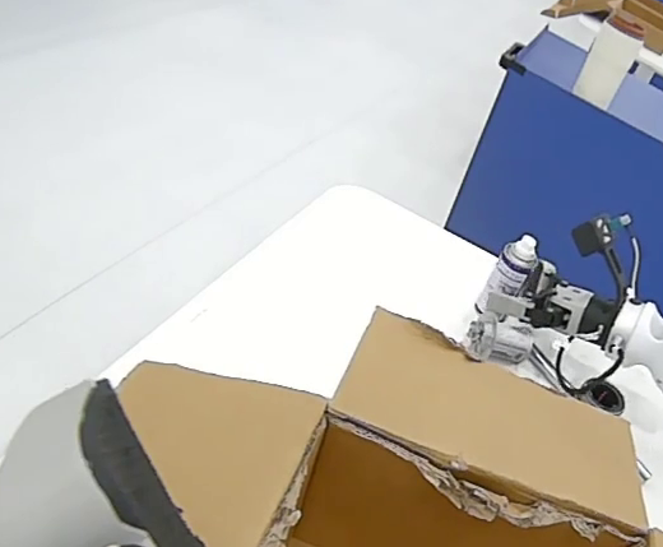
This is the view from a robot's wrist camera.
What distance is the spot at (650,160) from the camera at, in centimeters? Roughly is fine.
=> It's about 104 centimeters away.
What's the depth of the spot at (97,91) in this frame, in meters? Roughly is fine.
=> I'd estimate 2.25 meters.
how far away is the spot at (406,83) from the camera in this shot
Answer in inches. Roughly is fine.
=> About 117 inches.
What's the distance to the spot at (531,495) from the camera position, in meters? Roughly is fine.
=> 0.36 meters from the camera.
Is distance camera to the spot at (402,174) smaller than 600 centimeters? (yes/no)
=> yes
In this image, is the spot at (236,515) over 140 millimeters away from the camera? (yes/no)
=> yes
